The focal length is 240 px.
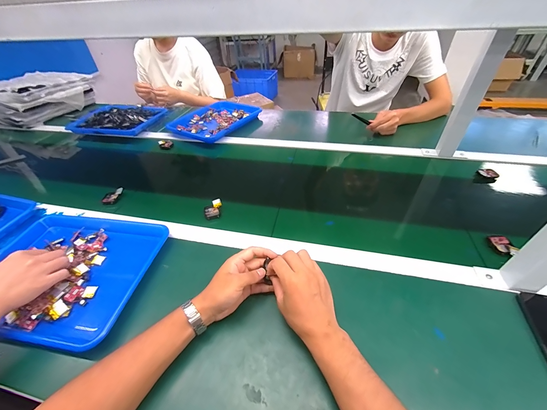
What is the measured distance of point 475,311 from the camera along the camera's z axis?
1.219ft

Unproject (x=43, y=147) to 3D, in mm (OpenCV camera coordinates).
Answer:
(-1000, -250, 1042)

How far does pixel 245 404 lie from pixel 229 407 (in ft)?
0.071

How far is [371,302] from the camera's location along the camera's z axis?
40.4 cm

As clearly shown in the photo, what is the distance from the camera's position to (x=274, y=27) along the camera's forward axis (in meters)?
0.267

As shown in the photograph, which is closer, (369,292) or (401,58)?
(369,292)

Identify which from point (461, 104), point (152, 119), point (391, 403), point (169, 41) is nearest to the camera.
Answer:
point (391, 403)

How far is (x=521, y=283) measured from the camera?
0.387 meters

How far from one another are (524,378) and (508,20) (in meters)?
0.419

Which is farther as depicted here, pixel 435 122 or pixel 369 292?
pixel 435 122

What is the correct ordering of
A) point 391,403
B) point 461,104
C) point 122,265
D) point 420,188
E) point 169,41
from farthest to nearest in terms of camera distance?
point 169,41 → point 420,188 → point 461,104 → point 122,265 → point 391,403

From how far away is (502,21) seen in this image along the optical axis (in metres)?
0.226

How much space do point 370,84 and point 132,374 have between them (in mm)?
1097

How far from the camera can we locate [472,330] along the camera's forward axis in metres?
0.352

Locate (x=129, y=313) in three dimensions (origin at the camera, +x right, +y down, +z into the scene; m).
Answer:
(-0.237, 0.177, 0.392)

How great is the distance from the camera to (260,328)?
381 mm

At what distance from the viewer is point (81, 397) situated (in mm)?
273

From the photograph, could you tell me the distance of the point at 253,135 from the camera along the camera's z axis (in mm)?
888

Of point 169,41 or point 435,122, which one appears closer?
point 435,122

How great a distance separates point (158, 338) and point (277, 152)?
0.617 meters

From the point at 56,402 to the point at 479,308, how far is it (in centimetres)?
58.0

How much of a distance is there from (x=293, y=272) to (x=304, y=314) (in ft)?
0.183

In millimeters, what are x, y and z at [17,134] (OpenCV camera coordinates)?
(-1097, -304, 1025)
